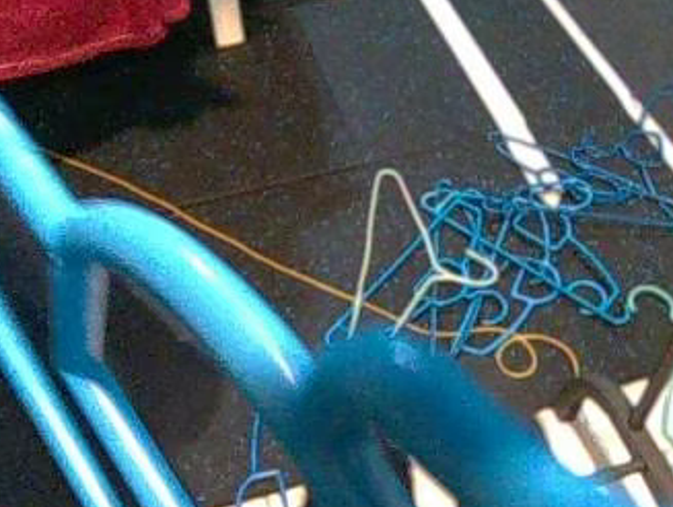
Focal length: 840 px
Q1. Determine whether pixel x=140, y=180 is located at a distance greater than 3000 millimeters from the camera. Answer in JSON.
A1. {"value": false}

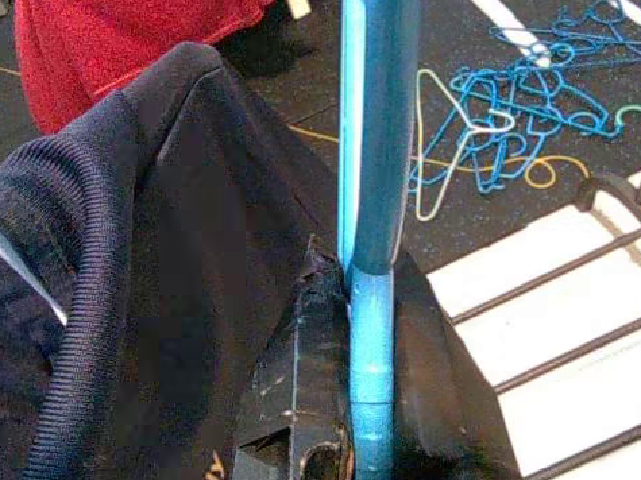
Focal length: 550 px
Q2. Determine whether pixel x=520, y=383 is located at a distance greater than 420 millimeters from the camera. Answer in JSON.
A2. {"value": true}

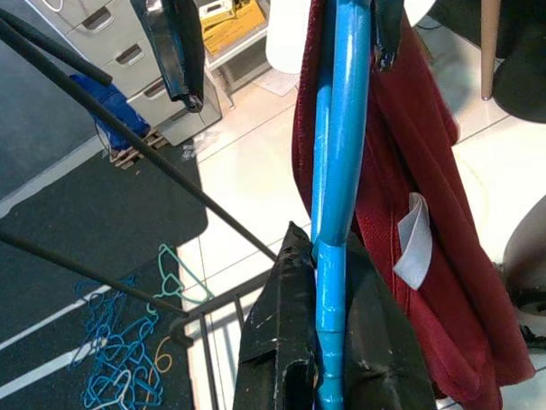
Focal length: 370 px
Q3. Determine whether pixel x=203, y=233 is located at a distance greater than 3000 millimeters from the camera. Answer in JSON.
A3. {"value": false}

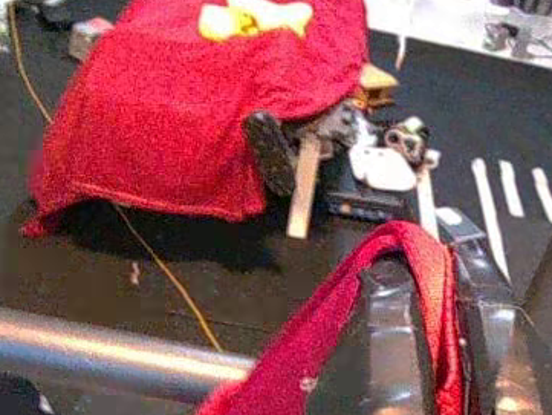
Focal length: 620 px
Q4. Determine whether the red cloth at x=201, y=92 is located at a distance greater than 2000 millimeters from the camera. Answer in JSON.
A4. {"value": false}

